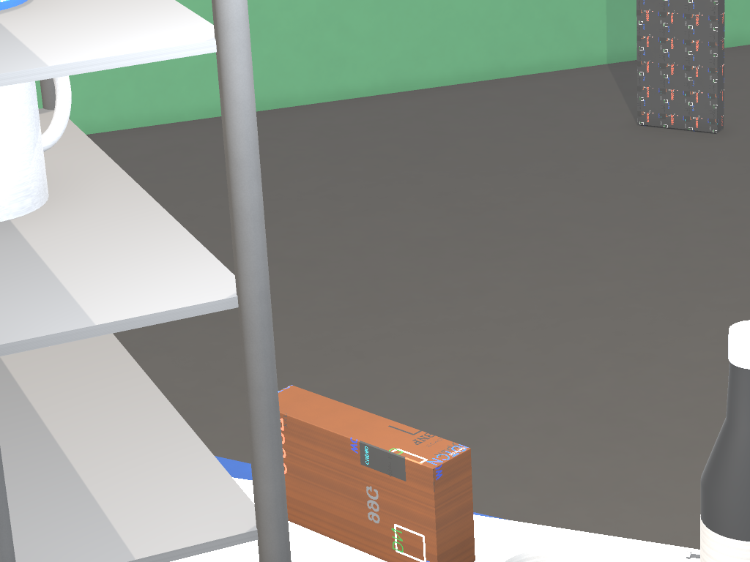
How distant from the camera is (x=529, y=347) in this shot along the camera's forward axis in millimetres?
3325

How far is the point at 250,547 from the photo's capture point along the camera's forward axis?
140.6cm

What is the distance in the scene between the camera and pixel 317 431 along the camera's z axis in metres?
1.385

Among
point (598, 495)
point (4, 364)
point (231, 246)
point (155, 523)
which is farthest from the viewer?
point (231, 246)

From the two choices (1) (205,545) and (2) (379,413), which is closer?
(1) (205,545)

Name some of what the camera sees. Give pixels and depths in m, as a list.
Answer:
- mug [27, 145]: 1.207 m

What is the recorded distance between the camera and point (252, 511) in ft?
3.760

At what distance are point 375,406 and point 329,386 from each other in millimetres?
109

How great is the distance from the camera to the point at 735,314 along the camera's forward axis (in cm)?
340.6

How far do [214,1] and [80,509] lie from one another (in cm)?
31.7

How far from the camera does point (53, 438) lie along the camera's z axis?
1248 mm

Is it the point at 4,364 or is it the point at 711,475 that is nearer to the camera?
the point at 711,475

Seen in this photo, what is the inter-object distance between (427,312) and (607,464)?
2.133 ft

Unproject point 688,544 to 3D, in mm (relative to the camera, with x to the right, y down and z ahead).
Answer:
(412, 347, 2693)

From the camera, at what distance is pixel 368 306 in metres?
3.523

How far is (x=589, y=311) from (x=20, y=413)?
2244 millimetres

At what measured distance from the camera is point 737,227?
378.9 centimetres

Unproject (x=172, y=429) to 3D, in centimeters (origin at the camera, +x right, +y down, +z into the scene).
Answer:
(-12.4, 9.1, 125.2)
